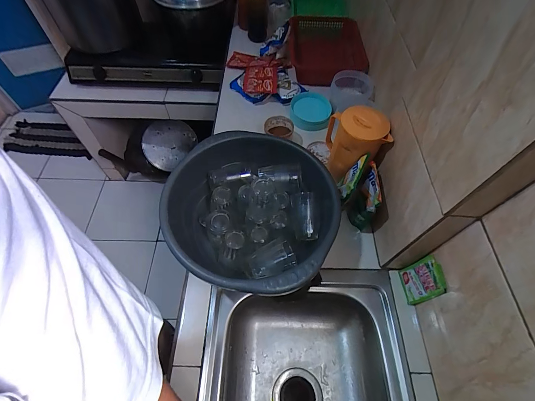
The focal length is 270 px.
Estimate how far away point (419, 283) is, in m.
0.553
